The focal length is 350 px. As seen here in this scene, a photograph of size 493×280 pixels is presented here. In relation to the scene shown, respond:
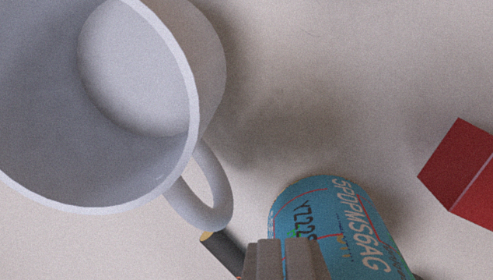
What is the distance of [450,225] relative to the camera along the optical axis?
8.32 inches

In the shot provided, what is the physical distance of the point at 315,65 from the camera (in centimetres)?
18.4

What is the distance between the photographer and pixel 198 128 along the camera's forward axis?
0.378ft

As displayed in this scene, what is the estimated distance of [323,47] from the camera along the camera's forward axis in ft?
0.592

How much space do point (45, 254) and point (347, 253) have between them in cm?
20.0

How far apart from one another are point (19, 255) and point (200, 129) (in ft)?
0.630

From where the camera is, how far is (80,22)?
0.575 feet

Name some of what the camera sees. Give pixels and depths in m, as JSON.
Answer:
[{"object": "cube", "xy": [489, 180], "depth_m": 0.157}, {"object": "mug", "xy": [87, 91], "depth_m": 0.192}, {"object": "battery", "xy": [225, 251], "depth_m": 0.210}, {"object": "can", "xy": [352, 250], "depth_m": 0.134}]

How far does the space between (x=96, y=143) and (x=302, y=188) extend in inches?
4.18

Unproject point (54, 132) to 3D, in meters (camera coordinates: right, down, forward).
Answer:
(-0.082, -0.003, 0.156)

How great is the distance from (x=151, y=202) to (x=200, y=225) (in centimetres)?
8.6

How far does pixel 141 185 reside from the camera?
137 millimetres

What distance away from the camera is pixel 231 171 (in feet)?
0.679

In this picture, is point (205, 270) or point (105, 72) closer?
point (105, 72)

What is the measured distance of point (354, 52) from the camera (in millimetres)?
180

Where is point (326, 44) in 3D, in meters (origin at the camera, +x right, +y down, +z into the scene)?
(0.041, -0.049, 0.180)
